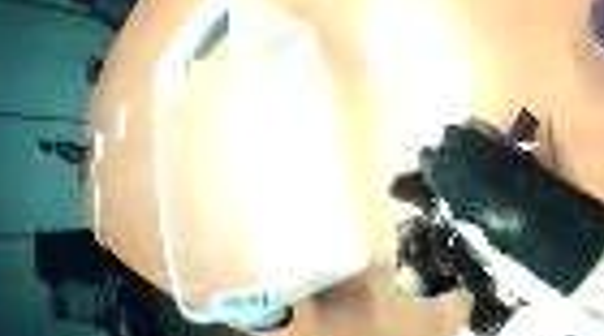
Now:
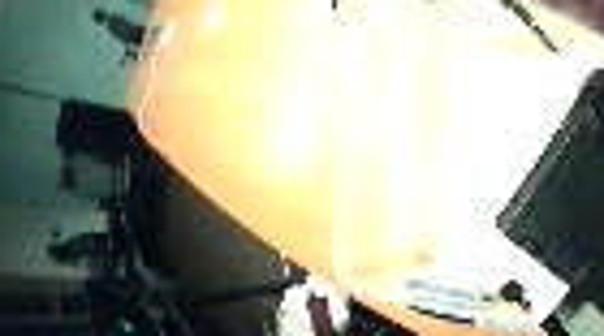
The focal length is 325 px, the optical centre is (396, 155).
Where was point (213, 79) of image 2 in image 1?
[130, 177]
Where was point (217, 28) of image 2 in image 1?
[125, 129]
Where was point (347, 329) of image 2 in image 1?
out of view
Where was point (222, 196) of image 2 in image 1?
[157, 278]
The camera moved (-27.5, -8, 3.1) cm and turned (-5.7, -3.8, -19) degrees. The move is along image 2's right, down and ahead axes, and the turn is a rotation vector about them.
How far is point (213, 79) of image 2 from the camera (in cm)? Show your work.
Same point in image 1: (130, 177)
Lens distortion: too large to triangulate
Estimated depth ≈ 114.6 cm
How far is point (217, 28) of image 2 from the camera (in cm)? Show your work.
Same point in image 1: (125, 129)
Lens distortion: too large to triangulate
Estimated depth ≈ 122.4 cm
